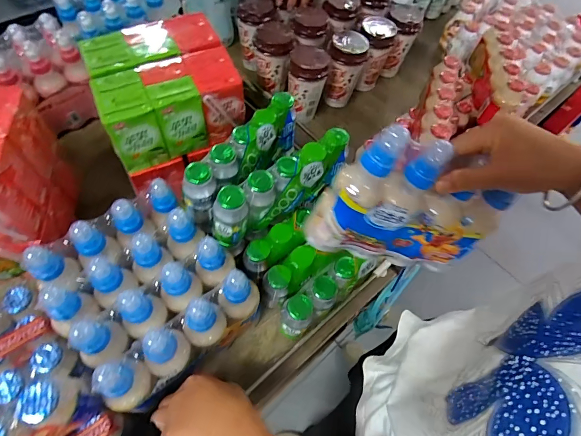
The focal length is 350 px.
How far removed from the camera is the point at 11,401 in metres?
0.38

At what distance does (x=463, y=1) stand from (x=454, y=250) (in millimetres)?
985

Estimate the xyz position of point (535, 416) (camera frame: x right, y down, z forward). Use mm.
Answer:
(144, 117, 209)

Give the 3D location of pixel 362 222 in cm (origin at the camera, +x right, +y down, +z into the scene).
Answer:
(7.6, 0.5, 37.8)

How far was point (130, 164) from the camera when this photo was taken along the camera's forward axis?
51.3 cm

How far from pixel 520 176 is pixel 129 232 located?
43.9 cm

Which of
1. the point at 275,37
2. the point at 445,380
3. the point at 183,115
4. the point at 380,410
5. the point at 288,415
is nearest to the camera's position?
the point at 445,380

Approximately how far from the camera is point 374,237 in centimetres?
40.2

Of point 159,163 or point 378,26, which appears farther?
point 378,26

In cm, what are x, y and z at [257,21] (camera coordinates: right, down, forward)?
(-6.7, -39.9, 71.9)

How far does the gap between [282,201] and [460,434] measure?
32.2 centimetres

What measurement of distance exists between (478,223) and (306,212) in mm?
231

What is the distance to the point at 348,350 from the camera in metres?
1.33

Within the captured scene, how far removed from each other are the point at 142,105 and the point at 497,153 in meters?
0.41

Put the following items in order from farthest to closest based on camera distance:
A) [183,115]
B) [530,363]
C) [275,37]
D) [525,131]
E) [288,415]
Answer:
1. [288,415]
2. [275,37]
3. [183,115]
4. [525,131]
5. [530,363]

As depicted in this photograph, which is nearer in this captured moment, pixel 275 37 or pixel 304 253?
pixel 304 253

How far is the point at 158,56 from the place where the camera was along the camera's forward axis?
49.8 centimetres

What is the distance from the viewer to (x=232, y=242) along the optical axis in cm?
49.2

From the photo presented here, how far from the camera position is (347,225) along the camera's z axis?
38.2 centimetres

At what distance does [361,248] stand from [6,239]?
0.44m

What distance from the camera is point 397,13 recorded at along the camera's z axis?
74.5cm

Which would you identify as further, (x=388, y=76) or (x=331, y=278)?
(x=388, y=76)

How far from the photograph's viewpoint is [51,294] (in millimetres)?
370
